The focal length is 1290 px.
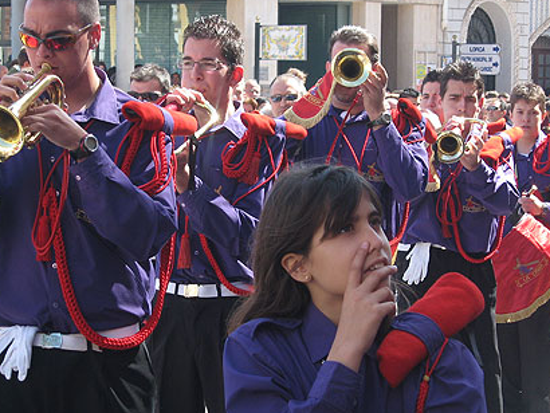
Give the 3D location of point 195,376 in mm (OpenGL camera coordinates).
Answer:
(-326, -693, -5247)

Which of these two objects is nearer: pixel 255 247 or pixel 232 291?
pixel 255 247

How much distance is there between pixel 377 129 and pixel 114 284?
2384mm

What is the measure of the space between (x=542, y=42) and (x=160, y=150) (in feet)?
102

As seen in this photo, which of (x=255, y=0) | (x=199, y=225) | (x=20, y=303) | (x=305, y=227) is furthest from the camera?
(x=255, y=0)

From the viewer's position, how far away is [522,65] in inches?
1293

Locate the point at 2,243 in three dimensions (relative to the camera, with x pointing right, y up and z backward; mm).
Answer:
(-856, -116, -4017)

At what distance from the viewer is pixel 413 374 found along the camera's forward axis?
287 cm

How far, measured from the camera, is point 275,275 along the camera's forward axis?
3095 millimetres

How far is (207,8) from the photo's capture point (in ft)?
91.7

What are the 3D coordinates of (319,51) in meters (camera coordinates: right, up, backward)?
(1.04, 3.58, -29.82)

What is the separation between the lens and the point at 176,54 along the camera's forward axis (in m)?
27.8

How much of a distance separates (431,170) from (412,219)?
1.00ft

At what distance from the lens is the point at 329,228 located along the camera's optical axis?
2989 millimetres

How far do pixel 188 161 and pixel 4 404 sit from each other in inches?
53.4

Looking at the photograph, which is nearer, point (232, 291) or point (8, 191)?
point (8, 191)

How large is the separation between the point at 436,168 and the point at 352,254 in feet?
12.9

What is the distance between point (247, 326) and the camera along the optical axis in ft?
9.89

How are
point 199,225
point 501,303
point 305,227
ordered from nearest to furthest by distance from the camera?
point 305,227, point 199,225, point 501,303

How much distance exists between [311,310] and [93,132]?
1343 millimetres

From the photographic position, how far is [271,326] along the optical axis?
302cm

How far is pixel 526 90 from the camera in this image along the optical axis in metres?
7.87

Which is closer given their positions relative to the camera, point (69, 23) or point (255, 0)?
point (69, 23)
